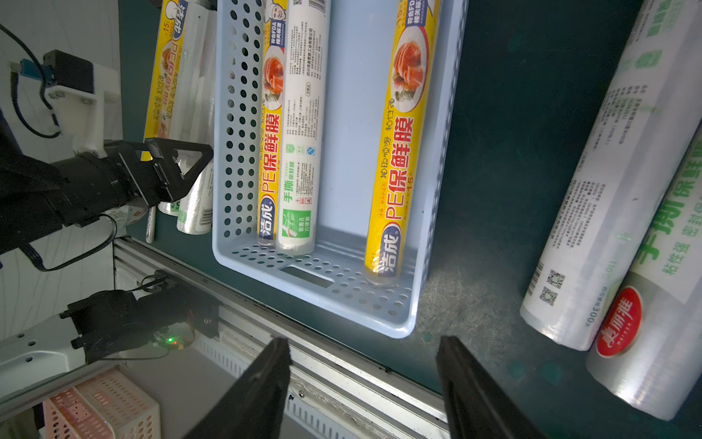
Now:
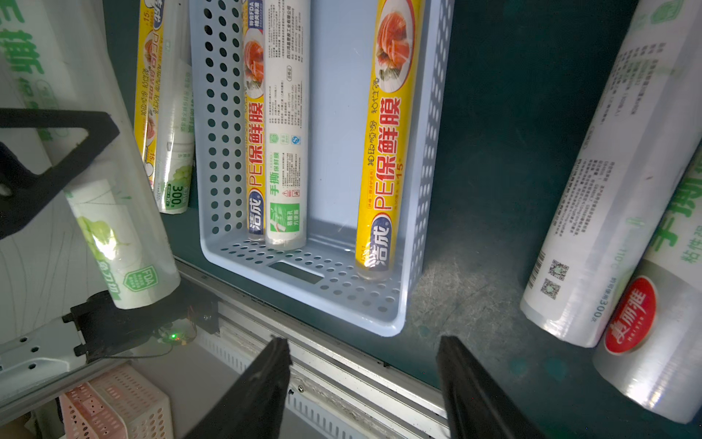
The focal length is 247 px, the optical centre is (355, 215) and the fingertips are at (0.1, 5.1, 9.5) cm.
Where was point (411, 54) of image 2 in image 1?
[424, 79]
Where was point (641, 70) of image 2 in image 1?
[627, 106]
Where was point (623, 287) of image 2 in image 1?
[613, 296]
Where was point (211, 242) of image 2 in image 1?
[222, 245]
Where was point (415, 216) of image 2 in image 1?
[428, 224]
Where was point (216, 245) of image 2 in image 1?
[227, 248]
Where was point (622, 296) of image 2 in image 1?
[612, 304]
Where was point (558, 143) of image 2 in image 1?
[555, 165]
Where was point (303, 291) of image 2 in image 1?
[315, 294]
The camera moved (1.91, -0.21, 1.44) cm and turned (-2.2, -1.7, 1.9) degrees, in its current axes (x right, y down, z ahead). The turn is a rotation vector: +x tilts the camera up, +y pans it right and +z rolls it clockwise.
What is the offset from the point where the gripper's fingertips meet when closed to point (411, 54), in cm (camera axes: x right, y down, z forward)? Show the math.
Match in image 1: (424, 79)
Lens distortion: small
With the camera's turn undone = (424, 79) rotated by (2.2, 1.7, -1.9) degrees = (429, 63)
Shift in x = 429 − 411 = 18 px
Pixels from centre = 429 − 355 = 74 px
Depth = (focal length × move right − pixels from centre × move ahead) ÷ shift = (247 × 1.91 − 74 × 1.44) ÷ 18 = (471.77 − 106.56) ÷ 18 = 365.21 ÷ 18 = 20.3 cm
Right of the camera ≈ 4.7 cm
Down from the camera ≈ -12.4 cm
From the fingertips = (right, down, depth) − fingertips = (4.7, -12.4, 20.3) − (0.1, 5.1, 9.5) = (4.6, -17.5, 10.8) cm
Between the fingers? no
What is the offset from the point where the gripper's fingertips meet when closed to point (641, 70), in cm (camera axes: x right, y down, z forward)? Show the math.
Match in image 1: (627, 106)
Lens distortion: small
With the camera's turn undone = (627, 106) rotated by (2.2, 1.7, -1.9) degrees = (645, 81)
Shift in y = 81 − 70 = 11 px
Pixels from centre = 81 − 215 = -134 px
Depth = (focal length × move down − pixels from centre × move ahead) ÷ shift = (247 × (-0.21) − (-134) × 1.44) ÷ 11 = (-51.87 − (-192.96)) ÷ 11 = 141.09 ÷ 11 = 12.8 cm
Right of the camera ≈ 15.0 cm
Down from the camera ≈ -7.1 cm
From the fingertips = (right, down, depth) − fingertips = (15.0, -7.1, 12.8) − (0.1, 5.1, 9.5) = (14.9, -12.2, 3.3) cm
Between the fingers? no
